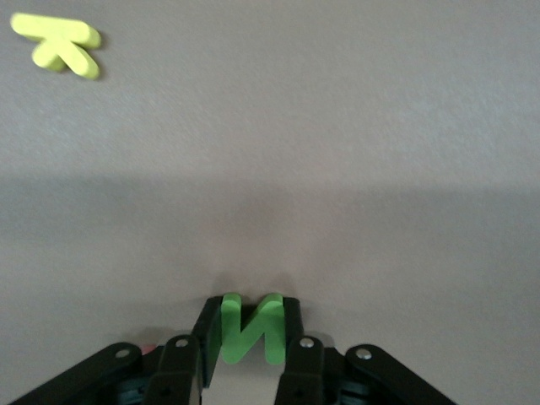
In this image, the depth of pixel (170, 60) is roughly 14.4 centimeters.
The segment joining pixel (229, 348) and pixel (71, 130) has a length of 12.4 centimeters.
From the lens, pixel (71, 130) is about 14.9 centimeters away.
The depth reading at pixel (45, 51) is 13.8 centimeters.
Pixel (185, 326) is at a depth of 15.9 centimeters.
